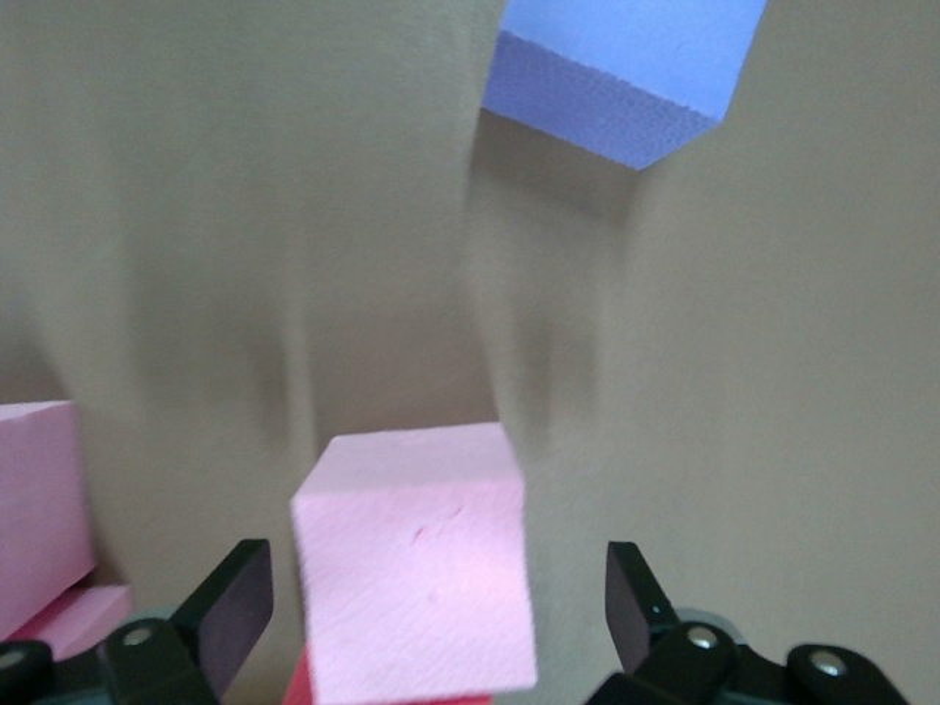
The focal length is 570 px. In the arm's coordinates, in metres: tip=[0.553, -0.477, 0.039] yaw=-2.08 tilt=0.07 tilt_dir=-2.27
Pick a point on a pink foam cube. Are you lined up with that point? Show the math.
Pink foam cube: at (414, 555)
Spot straight below the gripper: (438, 573)
Gap right in the picture ≈ -0.005 m
Gap up in the picture ≈ 0.019 m
Picture right, in the arm's axes = (cos(yaw), sin(yaw)) = (cos(-2.08), sin(-2.08)) = (-0.487, -0.873)
Picture up, in the arm's axes = (-sin(yaw), cos(yaw)) = (0.873, -0.487)
Move = gap right · picture right + gap up · picture up = -0.005 · (-0.487, -0.873) + 0.019 · (0.873, -0.487) = (0.019, -0.005) m
Goal = tip + move = (0.553, -0.477) + (0.019, -0.005) = (0.572, -0.482) m
Length of the move = √(0.019² + (-0.005)²) = 0.01965 m
Lined up (within 0.02 m)? 0.01965 < 0.02, so yes
